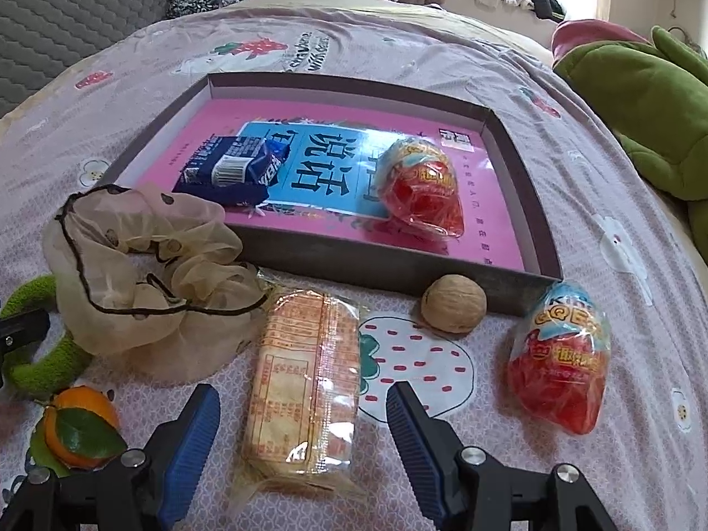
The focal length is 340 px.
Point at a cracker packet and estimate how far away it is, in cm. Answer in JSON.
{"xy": [303, 386], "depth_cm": 11.8}
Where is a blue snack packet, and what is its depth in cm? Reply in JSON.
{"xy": [231, 174], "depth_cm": 19.8}
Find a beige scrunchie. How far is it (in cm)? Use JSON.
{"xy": [148, 274], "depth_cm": 14.7}
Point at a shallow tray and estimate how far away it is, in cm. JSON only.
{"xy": [398, 277], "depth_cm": 17.1}
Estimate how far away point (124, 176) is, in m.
0.220
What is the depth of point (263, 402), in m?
0.113
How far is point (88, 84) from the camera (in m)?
0.381
